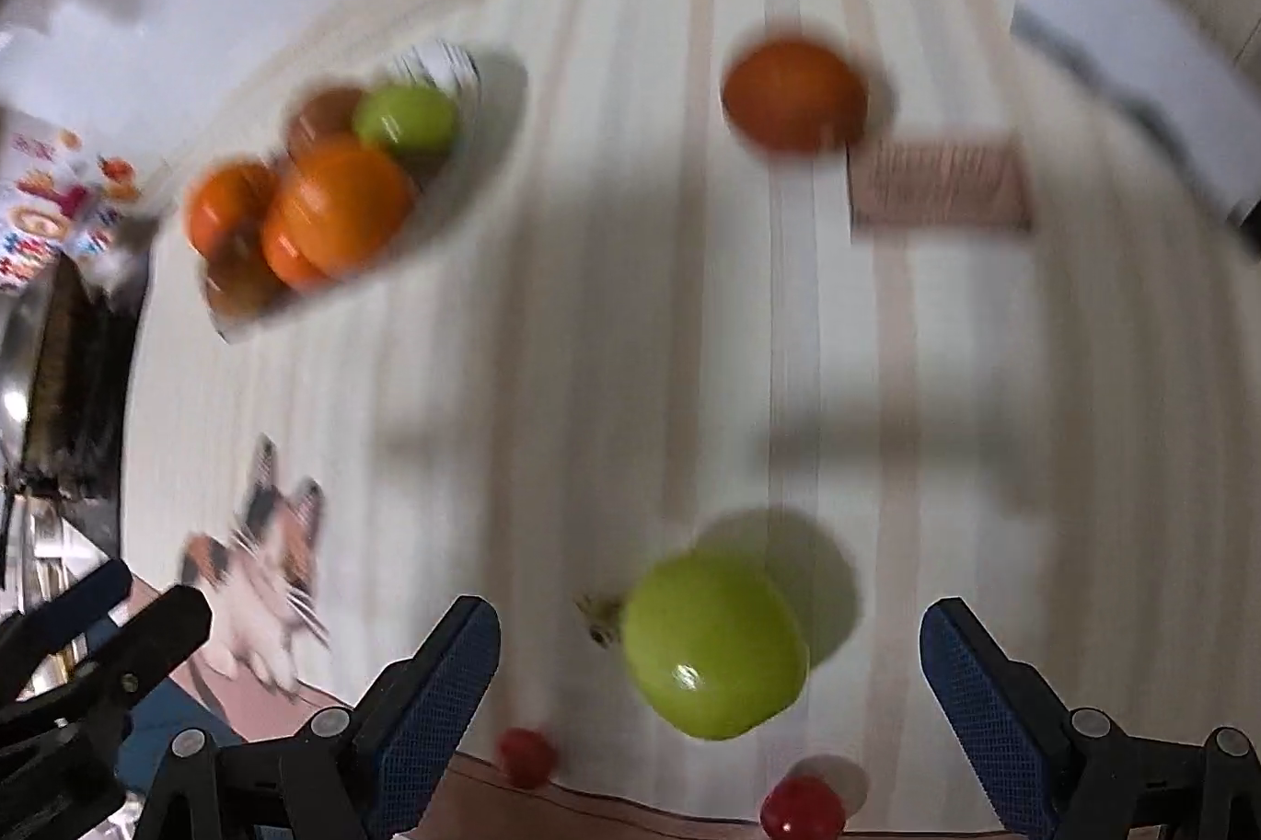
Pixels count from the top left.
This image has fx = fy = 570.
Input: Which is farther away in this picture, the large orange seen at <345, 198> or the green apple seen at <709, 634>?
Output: large orange
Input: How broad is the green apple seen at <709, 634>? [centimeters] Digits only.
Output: 5.0
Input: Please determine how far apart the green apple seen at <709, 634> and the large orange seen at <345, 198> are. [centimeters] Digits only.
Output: 23.2
